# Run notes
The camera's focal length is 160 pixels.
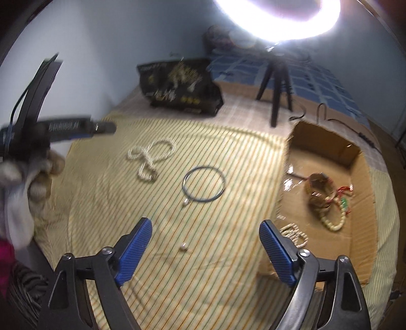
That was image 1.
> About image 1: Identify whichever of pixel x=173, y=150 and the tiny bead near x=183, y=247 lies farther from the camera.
pixel x=173, y=150
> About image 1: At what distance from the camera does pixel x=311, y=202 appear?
8.0 inches
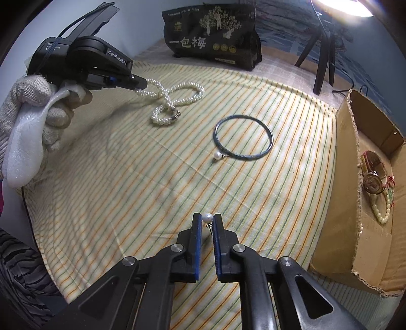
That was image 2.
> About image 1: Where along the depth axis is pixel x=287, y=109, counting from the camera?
14.6 inches
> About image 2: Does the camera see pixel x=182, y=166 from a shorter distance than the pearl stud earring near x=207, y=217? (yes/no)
no
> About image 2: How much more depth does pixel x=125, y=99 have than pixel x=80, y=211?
3.3 inches
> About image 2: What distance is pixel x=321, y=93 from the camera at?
8.6 inches
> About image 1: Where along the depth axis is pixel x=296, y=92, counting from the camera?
18.2 inches
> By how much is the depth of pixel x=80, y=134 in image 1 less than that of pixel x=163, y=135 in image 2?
2.7 inches
